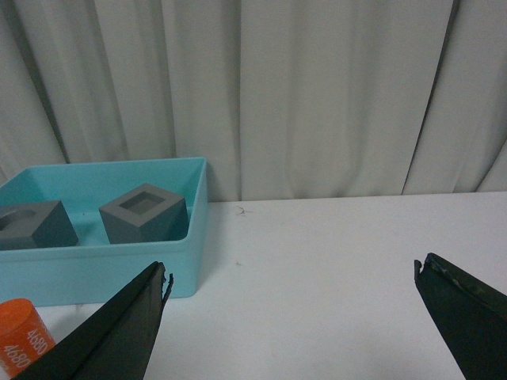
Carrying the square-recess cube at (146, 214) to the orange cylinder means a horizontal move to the left in the frame.
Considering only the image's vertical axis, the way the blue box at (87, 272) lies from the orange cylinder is up.
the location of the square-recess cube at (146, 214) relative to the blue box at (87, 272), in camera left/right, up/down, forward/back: 5 cm right, 7 cm up and 6 cm forward
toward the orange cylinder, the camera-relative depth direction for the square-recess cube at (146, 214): closer
